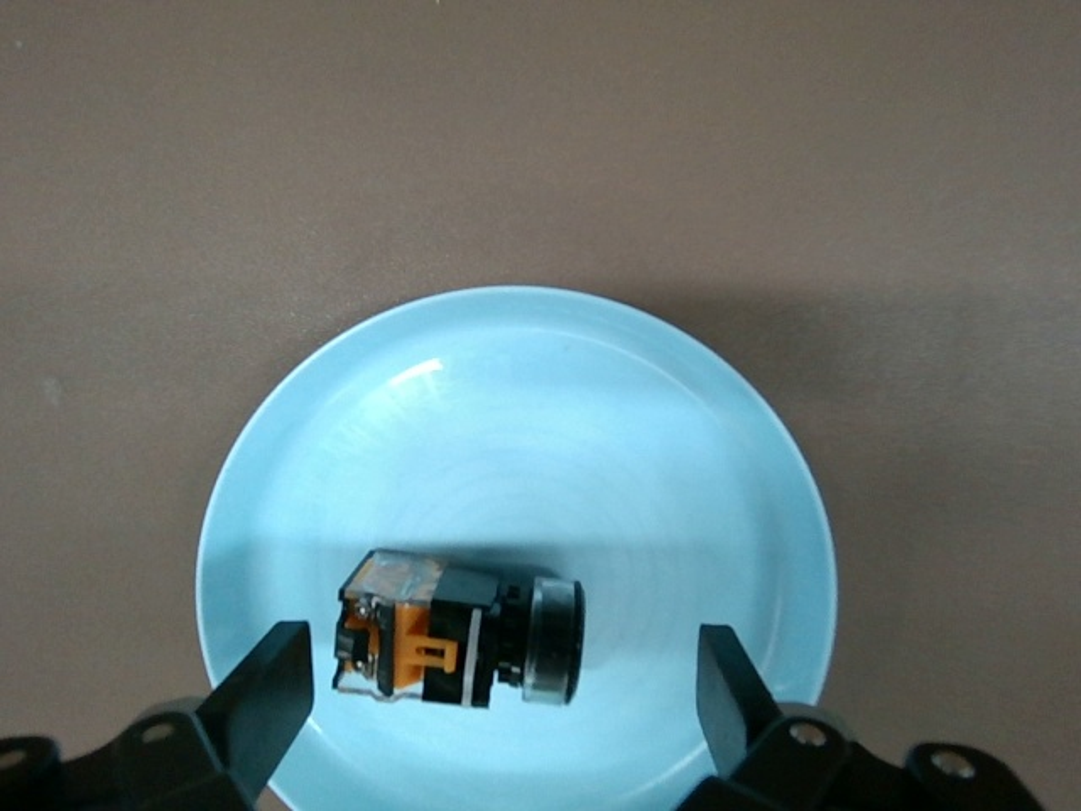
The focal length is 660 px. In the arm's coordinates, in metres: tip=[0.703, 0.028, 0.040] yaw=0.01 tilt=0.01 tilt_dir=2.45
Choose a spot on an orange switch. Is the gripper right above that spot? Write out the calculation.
Orange switch: pixel (458, 629)
Going straight down, the gripper lands at: (507, 640)
Gap right in the picture ≈ -0.013 m
Gap up in the picture ≈ 0.004 m
Picture right, in the arm's axes = (cos(yaw), sin(yaw)) = (cos(0.01), sin(0.01)) = (1.000, 0.010)
Picture up, in the arm's axes = (-sin(yaw), cos(yaw)) = (-0.010, 1.000)
Move = gap right × picture right + gap up × picture up = -0.013 × (1.000, 0.010) + 0.004 × (-0.010, 1.000) = (-0.013, 0.004) m
Target = tip + move = (0.703, 0.028) + (-0.013, 0.004) = (0.690, 0.032) m
Distance to move = √((-0.013)² + 0.004²) = 0.014 m
Lined up (within 0.02 m)? 0.014 < 0.02, so yes
